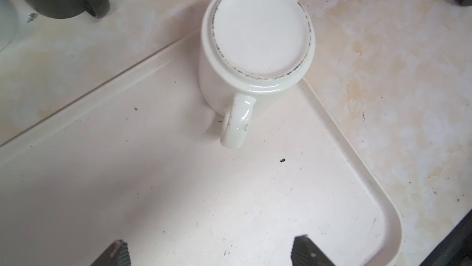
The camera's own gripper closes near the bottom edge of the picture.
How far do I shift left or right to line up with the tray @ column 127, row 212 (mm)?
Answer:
left: 72
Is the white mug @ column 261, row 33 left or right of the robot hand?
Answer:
right
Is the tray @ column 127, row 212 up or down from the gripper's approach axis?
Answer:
down
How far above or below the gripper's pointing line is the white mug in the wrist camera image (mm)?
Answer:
up: 70
